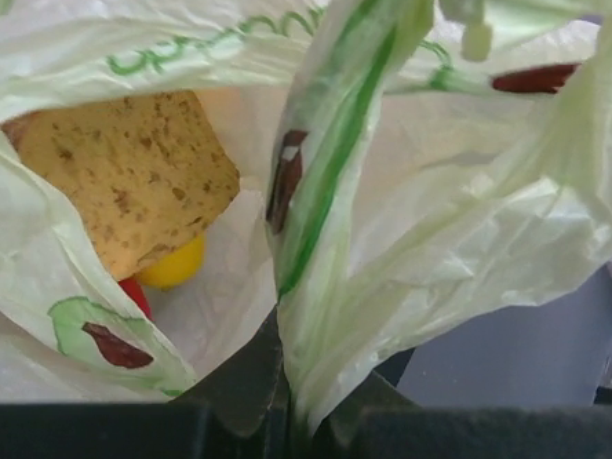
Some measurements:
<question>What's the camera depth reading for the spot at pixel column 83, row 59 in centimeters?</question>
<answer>14.3 centimetres.</answer>
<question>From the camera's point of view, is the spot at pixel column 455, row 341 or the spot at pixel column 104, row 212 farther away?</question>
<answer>The spot at pixel column 455, row 341.</answer>
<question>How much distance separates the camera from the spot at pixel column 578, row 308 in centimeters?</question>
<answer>71.3 centimetres.</answer>
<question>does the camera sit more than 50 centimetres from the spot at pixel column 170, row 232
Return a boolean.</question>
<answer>False</answer>
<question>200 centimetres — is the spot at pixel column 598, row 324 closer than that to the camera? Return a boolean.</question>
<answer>True</answer>
